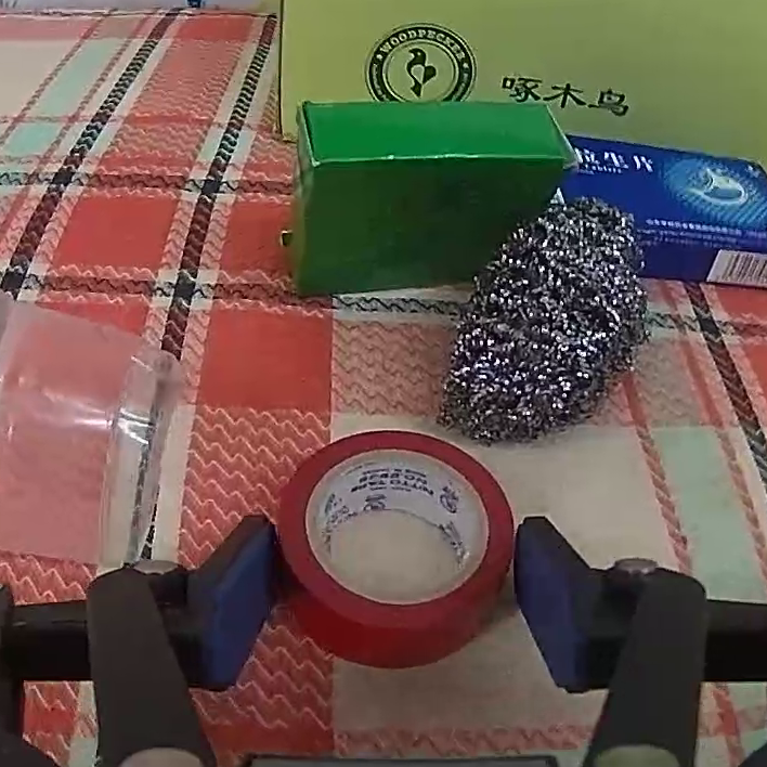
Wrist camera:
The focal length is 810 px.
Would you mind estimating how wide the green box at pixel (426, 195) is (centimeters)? Around 6.3 centimeters, I'd say.
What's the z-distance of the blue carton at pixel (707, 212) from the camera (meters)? Close to 0.245 meters.
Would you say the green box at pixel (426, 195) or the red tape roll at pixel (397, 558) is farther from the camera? The green box.
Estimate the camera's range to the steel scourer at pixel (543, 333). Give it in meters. Looks like 0.180 meters.
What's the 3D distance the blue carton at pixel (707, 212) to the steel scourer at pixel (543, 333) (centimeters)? Somewhere around 10.1 centimeters.
